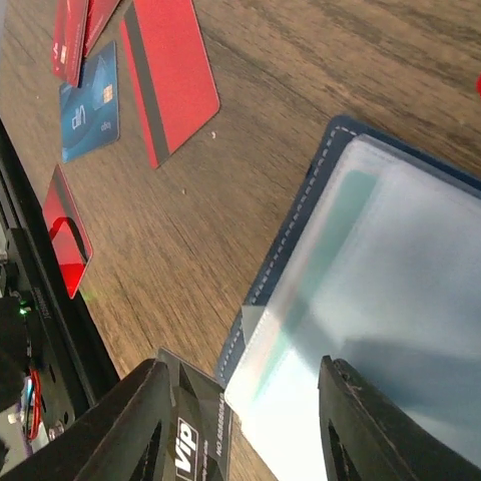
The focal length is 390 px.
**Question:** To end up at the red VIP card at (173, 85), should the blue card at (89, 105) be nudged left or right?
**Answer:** right

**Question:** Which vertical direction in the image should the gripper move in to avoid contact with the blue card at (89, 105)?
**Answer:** down

